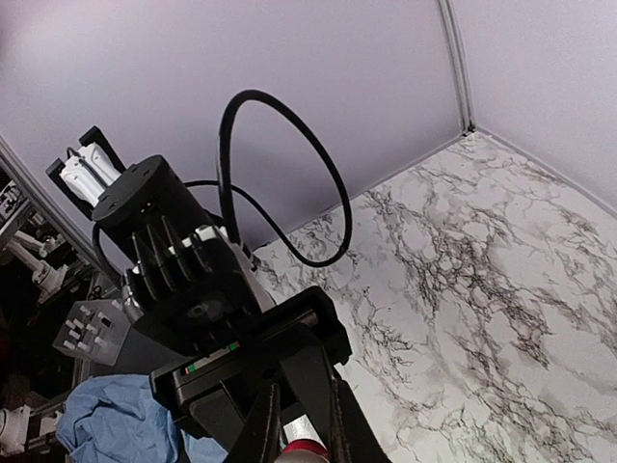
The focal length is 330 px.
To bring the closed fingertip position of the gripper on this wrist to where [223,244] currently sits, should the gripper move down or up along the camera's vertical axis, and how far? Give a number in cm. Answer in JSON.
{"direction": "up", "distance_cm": 4.7}

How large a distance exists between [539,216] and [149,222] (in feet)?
2.108

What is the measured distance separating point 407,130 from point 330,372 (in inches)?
30.67

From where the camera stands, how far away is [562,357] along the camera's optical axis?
34.6cm

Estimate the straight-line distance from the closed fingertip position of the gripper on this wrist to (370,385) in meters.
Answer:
0.417

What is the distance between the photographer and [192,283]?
0.085 meters

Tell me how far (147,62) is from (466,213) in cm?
68.9

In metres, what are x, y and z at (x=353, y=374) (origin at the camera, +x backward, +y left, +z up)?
(-0.479, -0.083, -0.226)

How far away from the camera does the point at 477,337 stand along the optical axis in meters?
0.434

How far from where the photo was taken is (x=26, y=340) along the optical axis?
2.446 meters

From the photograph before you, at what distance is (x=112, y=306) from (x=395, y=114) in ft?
2.839

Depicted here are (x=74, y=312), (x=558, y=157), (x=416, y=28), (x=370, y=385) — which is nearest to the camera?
(x=370, y=385)

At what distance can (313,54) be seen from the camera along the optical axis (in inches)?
24.89

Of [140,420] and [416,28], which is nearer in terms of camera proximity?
[140,420]

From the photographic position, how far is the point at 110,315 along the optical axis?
0.737 m

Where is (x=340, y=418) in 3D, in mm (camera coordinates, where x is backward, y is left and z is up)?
(-70, -10, -45)

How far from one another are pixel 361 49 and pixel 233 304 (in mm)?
706

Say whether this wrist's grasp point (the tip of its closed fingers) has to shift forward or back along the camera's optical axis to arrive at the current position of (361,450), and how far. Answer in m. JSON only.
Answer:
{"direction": "back", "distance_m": 0.036}

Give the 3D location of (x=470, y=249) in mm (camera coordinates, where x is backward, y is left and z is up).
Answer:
(-547, -308, -37)

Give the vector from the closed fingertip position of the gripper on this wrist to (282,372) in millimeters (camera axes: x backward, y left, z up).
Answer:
(-49, 9, -14)

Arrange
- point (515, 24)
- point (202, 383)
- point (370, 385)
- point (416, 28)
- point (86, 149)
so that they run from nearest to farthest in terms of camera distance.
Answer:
point (202, 383) → point (86, 149) → point (370, 385) → point (515, 24) → point (416, 28)

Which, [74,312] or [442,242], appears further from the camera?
[74,312]

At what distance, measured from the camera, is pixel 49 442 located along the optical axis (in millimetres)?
556

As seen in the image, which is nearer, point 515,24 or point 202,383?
point 202,383

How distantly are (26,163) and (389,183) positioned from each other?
0.838 m

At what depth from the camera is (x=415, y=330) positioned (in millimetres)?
489

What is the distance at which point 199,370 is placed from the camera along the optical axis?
143mm
